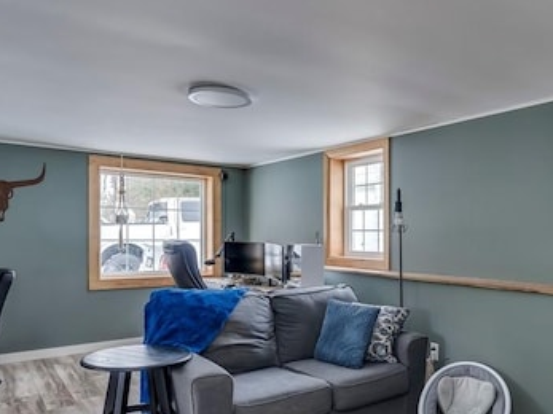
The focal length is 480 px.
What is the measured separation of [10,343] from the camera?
16.7 ft

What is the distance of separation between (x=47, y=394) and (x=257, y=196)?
3058mm

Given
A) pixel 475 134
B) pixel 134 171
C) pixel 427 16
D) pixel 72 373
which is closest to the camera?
pixel 427 16

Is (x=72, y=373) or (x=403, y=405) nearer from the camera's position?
(x=403, y=405)

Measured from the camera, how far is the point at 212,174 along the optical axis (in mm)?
6242

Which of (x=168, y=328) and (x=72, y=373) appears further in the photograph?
(x=72, y=373)

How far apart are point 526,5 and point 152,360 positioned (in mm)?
2302

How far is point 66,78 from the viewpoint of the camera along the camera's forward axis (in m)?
3.00

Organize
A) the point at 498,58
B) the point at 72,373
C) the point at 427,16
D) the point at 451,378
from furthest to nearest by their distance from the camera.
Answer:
the point at 72,373 > the point at 451,378 > the point at 498,58 > the point at 427,16

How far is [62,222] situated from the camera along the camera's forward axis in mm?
5410

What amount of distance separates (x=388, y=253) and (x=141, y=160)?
10.3 feet

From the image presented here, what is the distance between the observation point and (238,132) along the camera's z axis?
4.30 m

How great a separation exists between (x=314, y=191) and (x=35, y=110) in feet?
8.13

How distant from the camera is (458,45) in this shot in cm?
217

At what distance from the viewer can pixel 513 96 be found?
286 cm

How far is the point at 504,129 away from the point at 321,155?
83.3 inches

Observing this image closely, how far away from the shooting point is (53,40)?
7.95 ft

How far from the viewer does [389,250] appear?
13.1 feet

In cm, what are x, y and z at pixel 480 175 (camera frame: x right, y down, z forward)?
(146, -22, 327)

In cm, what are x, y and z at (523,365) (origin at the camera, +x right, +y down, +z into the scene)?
(158, 101, 279)

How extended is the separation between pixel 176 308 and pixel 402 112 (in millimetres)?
2001

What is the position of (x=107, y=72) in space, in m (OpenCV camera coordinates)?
(-0.88, -0.71, 2.84)
